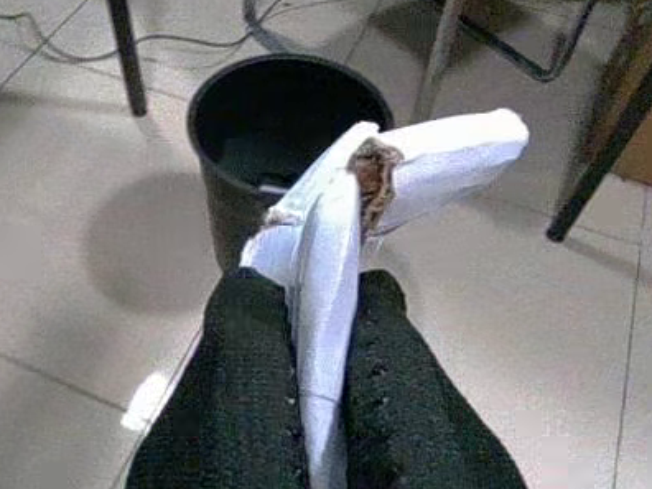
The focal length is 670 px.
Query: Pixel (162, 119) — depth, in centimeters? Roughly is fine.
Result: 110 cm
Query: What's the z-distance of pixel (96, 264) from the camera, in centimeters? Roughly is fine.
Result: 93 cm
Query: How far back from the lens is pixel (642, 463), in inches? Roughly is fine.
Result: 33 in
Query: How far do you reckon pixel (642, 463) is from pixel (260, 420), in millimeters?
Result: 912 mm
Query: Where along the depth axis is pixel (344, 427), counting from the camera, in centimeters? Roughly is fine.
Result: 7 cm
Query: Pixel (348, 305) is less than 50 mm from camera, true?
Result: nope
